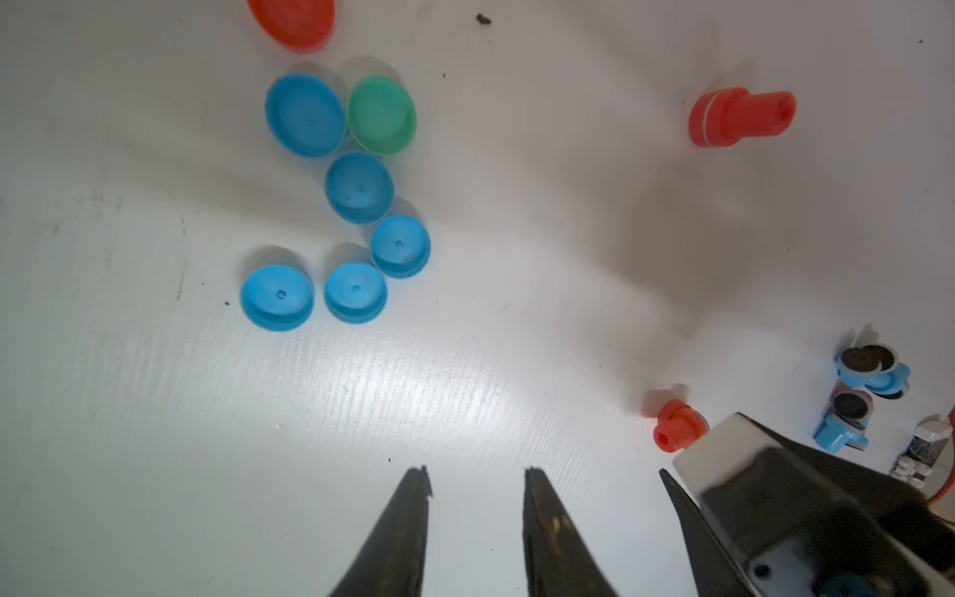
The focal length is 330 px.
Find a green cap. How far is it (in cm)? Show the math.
Location: (383, 114)
Endpoints: (347, 115), (416, 115)
Apparent span = 416 - 347 = 69 px
Actual span ≈ 2.6 cm
Distance from the camera = focal length × actual span / apparent span = 330 × 2.6 / 69 = 12.4 cm
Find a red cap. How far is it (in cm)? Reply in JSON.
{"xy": [292, 20], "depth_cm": 11.3}
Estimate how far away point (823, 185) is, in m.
0.233
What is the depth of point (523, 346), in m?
0.188
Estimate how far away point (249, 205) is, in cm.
12.7
